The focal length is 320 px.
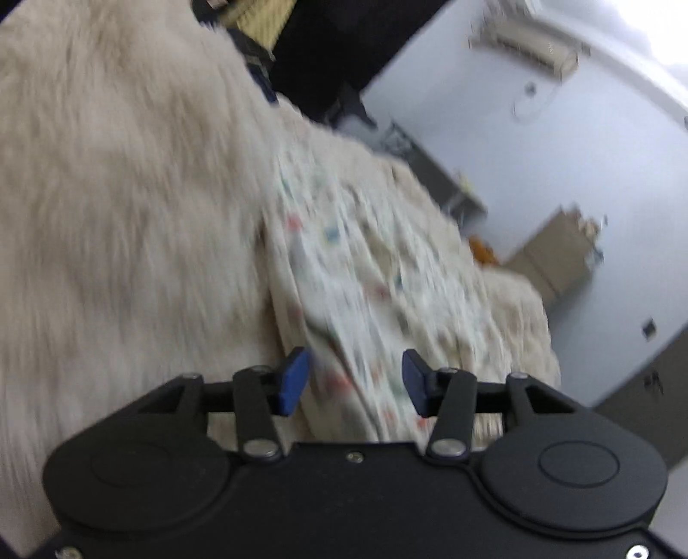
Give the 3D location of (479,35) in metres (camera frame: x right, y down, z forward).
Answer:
(1.191, -2.353, 2.225)

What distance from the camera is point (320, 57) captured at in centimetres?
191.1

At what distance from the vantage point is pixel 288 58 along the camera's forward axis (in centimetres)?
181.0

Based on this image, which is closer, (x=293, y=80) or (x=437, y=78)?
(x=293, y=80)

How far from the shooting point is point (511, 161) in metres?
2.137

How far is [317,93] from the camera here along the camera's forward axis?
7.023 feet

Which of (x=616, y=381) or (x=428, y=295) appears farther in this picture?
(x=616, y=381)

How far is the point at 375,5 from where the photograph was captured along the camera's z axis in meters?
1.694

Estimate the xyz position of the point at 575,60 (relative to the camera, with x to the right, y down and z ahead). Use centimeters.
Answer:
(178.7, -178.8, 165.2)

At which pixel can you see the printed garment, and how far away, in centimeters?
[366, 280], 26.6 centimeters

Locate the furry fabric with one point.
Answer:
(108, 194)

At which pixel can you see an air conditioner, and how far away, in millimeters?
(529, 43), 1891 millimeters

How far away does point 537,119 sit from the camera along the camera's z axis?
2.005m

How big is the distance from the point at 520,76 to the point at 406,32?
106.4cm

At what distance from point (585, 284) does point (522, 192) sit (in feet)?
2.662

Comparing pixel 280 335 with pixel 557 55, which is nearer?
pixel 280 335

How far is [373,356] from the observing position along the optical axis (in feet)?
0.705

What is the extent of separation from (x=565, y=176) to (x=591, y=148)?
33.0cm

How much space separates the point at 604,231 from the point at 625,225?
0.563 feet

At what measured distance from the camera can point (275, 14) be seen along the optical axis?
1135mm
